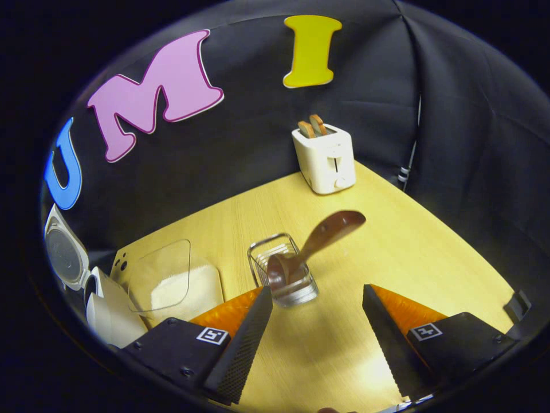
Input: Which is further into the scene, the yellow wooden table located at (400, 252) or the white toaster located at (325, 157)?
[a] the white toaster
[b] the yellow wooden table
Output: a
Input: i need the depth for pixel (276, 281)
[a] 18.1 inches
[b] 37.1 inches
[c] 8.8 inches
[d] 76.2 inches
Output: c
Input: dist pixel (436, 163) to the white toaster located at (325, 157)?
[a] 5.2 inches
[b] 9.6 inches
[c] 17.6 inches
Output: c
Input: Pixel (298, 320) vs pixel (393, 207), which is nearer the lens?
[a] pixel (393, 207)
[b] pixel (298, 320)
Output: b
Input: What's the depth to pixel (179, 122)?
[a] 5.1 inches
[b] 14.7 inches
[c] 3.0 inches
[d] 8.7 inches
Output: b
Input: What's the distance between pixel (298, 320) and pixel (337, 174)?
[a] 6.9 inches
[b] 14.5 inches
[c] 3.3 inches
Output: b
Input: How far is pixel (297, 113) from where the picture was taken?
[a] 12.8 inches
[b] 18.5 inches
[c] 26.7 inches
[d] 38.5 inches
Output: b
